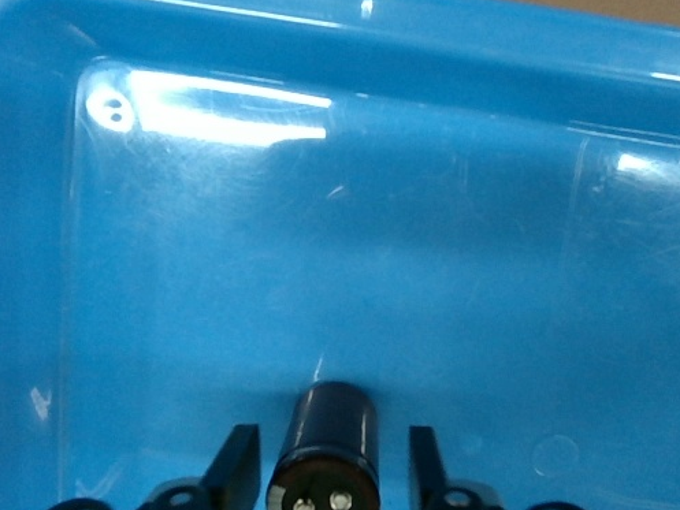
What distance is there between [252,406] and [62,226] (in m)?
0.09

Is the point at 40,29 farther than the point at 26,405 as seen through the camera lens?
No

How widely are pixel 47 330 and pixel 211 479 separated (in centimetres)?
8.4

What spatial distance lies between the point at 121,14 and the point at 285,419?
0.13 meters

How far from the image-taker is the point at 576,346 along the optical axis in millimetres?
170

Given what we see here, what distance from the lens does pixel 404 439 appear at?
18.0 cm

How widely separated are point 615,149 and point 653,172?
0.56 inches

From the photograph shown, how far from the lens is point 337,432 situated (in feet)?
0.48

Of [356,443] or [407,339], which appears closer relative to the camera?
[356,443]

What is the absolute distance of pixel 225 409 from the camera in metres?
0.18

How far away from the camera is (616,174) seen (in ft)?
0.52

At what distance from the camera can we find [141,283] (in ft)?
0.57

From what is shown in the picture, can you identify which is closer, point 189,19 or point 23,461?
point 189,19

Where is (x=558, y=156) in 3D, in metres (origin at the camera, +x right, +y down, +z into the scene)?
(0.067, -0.030, 0.159)

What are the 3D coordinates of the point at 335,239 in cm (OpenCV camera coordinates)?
(-0.1, -0.5, 16.9)

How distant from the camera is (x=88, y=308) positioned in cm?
17.8

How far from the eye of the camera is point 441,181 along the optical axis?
0.16m
